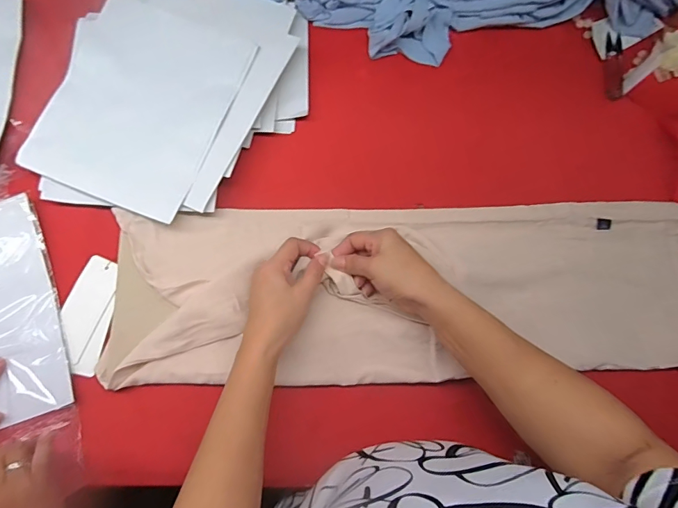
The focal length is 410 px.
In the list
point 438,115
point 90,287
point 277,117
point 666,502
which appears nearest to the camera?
point 666,502

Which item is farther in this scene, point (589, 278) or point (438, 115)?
point (438, 115)

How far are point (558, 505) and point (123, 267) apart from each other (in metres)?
0.46

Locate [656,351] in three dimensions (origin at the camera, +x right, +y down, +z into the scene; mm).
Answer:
(346, 108, 462)

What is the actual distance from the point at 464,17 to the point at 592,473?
54.0cm

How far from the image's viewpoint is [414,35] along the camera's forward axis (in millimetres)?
563

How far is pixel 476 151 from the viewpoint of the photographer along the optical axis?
0.58m

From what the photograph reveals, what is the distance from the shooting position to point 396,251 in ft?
1.32

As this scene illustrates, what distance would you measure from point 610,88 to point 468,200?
22.1 cm

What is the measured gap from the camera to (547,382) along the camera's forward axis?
0.34 meters

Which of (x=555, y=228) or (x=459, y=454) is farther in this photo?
(x=555, y=228)

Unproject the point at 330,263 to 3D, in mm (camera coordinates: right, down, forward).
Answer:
(-10, 11, 445)

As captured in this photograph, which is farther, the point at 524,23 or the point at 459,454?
the point at 524,23

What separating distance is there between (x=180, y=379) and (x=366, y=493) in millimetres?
246

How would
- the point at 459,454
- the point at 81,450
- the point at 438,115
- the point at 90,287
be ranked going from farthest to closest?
the point at 438,115 → the point at 90,287 → the point at 81,450 → the point at 459,454

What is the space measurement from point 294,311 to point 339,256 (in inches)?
3.26

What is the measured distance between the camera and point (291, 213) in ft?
1.61

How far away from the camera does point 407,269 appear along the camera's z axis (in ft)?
1.28

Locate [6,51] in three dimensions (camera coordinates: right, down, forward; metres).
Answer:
(-0.429, -0.260, 0.516)

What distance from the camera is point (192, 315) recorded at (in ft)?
1.43

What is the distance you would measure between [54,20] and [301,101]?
35.2 cm

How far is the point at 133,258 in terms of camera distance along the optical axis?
45.9cm

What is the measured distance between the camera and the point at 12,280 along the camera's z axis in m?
0.45
